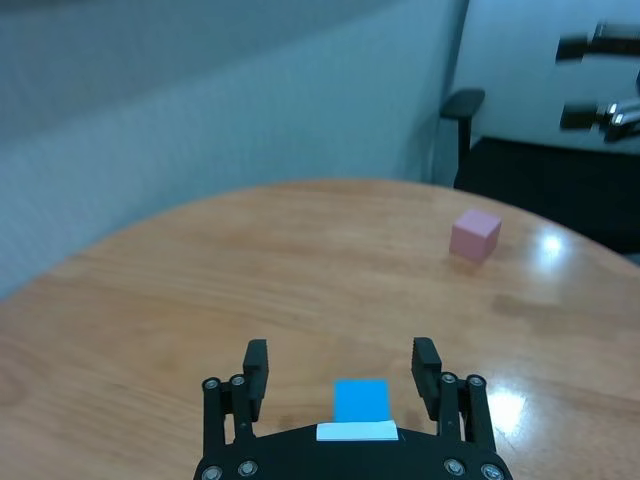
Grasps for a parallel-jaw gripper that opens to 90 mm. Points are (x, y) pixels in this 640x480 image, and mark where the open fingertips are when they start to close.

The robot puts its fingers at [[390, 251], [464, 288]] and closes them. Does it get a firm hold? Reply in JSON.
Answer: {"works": false, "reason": "misses"}

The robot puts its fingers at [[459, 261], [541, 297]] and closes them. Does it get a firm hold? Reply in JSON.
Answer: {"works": false, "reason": "slips"}

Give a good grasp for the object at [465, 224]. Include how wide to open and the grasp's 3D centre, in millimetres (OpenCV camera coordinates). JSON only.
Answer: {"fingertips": [[447, 232], [502, 255]], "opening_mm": 52, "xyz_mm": [140, 0, 345]}

